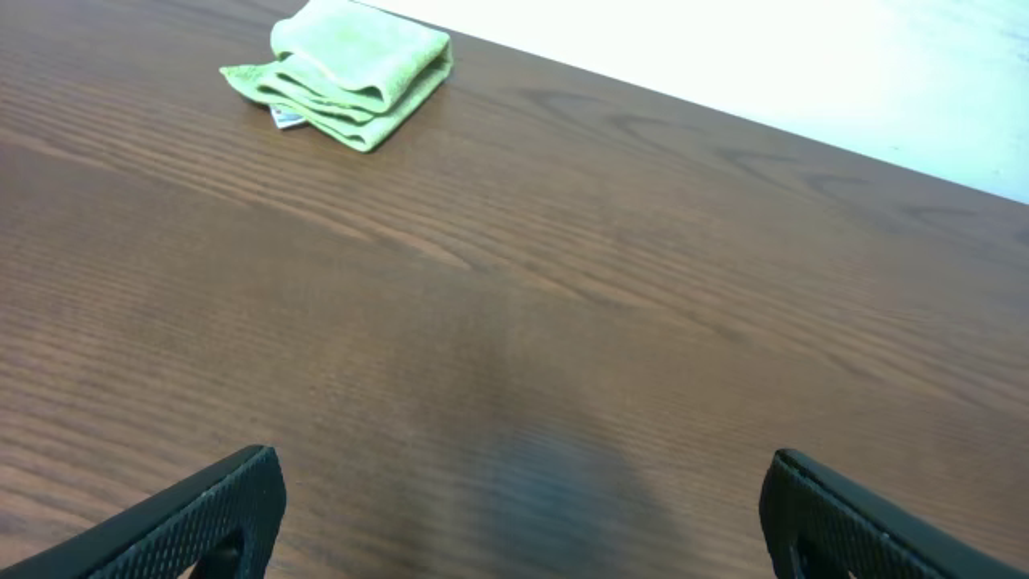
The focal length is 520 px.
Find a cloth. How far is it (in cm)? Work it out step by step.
Position in the image: (362, 63)
Endpoints: (272, 31), (422, 101)
Apparent size = √((422 - 272)² + (101 - 31)²) = 166 px
True size ≈ 12.3 cm
Distance = focal length × true size / apparent size = 520 × 12.3 / 166 = 38.5 cm
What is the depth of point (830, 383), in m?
0.322
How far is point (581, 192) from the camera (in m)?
0.403
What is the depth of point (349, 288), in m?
0.288
